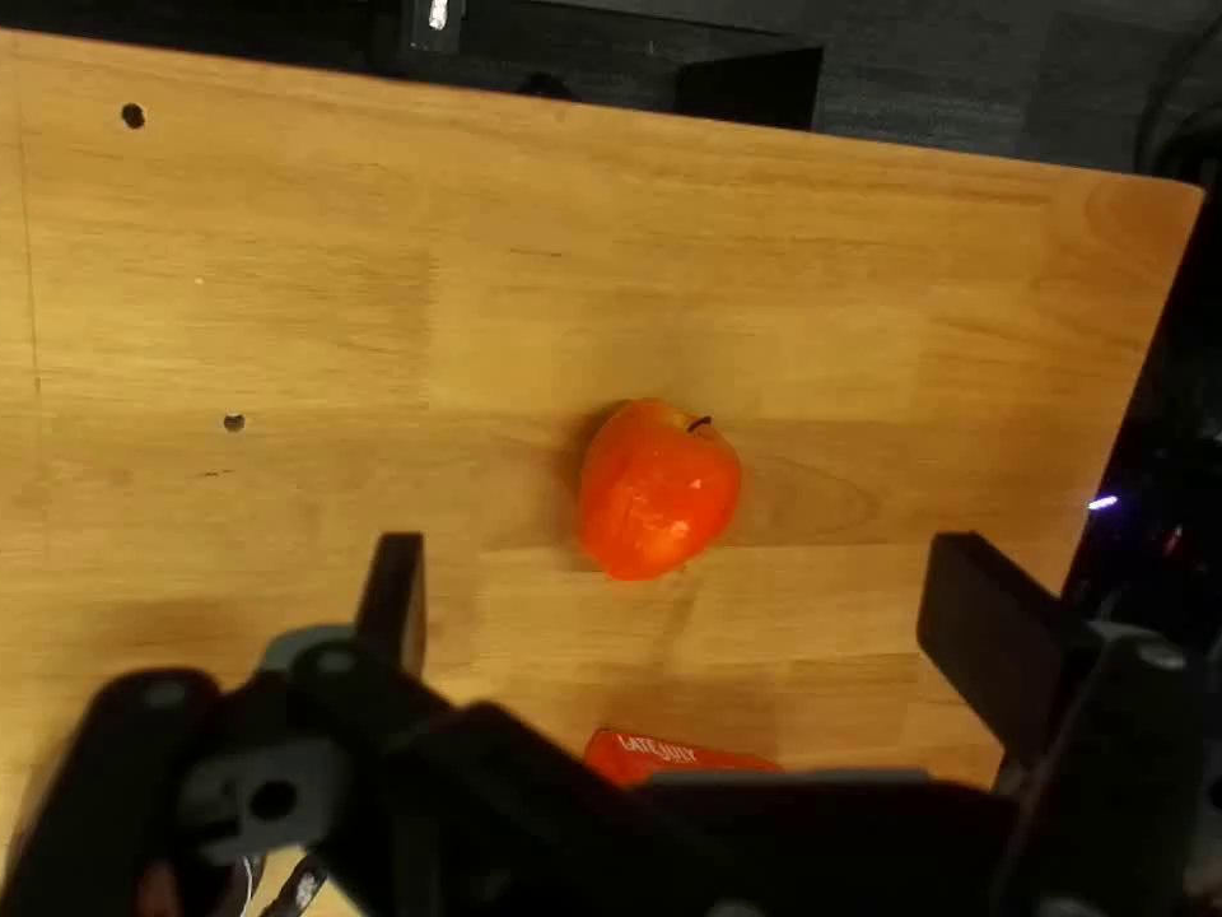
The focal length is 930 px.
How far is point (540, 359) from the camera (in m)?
0.45
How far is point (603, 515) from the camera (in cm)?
43.6
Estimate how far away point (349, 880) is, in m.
0.11
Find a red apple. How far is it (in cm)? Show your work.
Pixel: (649, 504)
Edge pixels: (659, 399), (659, 577)
Span in pixels = 577 - 399 = 178 px
True span ~ 8.5 cm
Depth = focal length * true span / span in pixels = 930 * 8.5 / 178 = 44.4 cm
